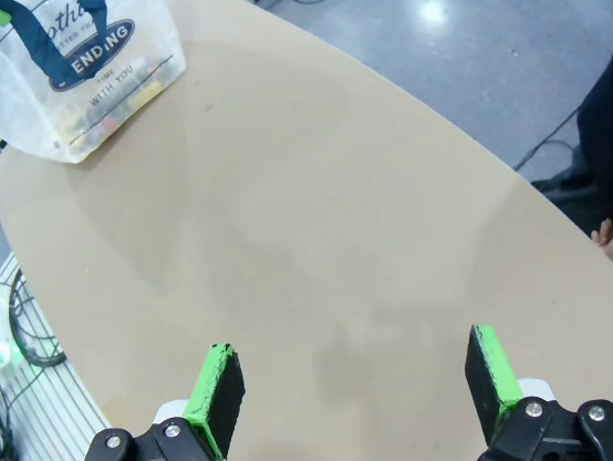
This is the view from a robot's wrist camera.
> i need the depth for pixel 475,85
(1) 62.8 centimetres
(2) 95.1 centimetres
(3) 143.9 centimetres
(3)
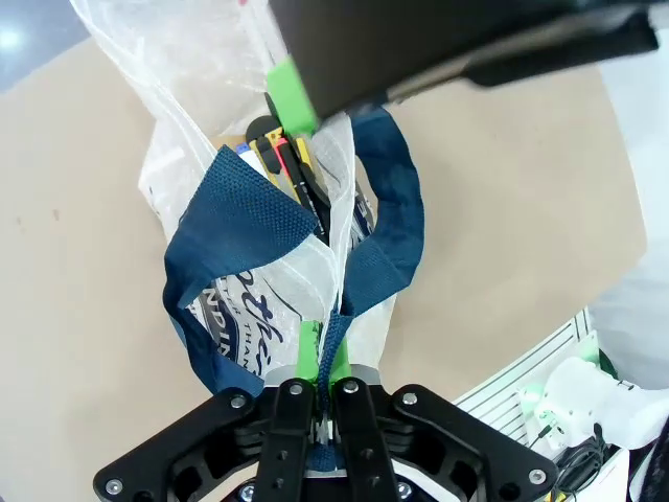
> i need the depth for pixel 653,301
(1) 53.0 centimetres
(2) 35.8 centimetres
(1)
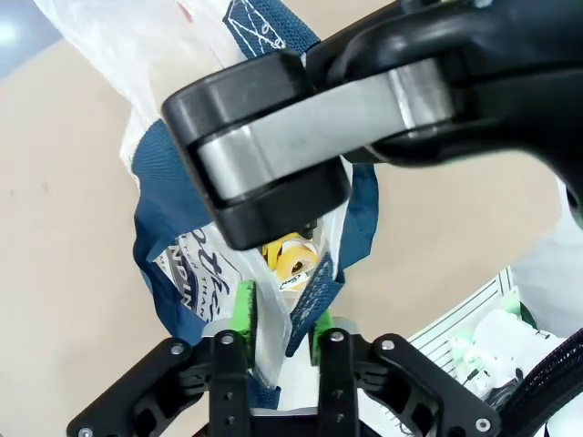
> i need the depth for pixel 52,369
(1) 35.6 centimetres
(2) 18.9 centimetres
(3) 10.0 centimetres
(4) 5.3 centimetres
(1)
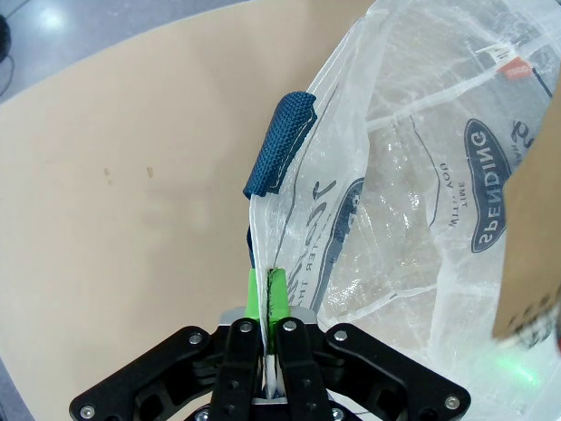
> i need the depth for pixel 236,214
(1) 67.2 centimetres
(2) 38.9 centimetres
(2)
